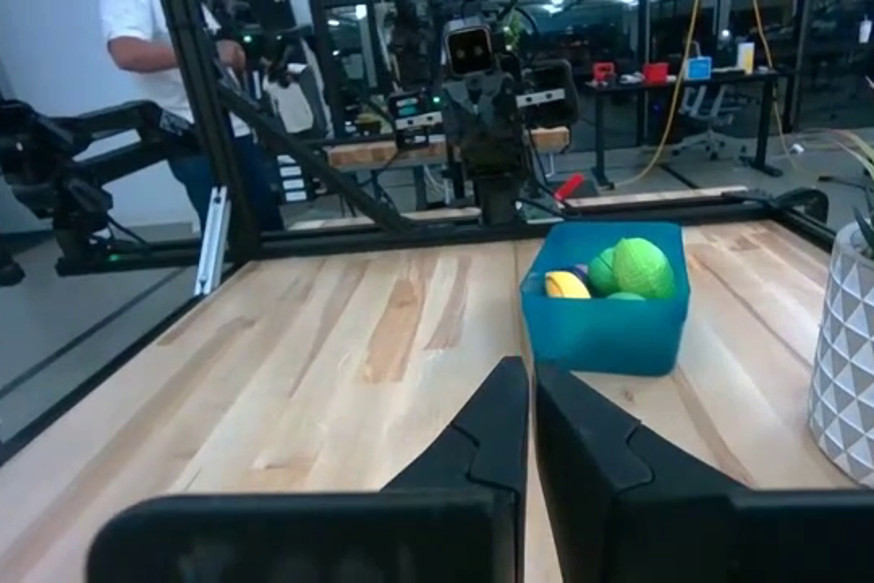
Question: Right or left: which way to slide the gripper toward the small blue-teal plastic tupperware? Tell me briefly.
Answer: Easy: right.

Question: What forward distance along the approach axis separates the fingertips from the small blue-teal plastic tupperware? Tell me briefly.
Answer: Roughly 0.254 metres ahead of the tips.

